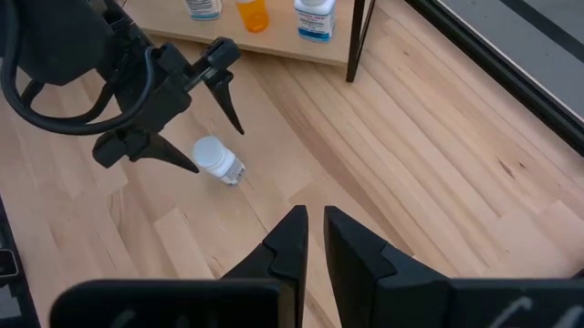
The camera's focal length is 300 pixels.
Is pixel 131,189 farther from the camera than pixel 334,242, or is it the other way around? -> Pixel 131,189 is the farther one.
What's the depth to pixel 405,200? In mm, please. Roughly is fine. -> It's 390mm away.
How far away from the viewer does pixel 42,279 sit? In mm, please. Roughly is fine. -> Depth: 426mm.
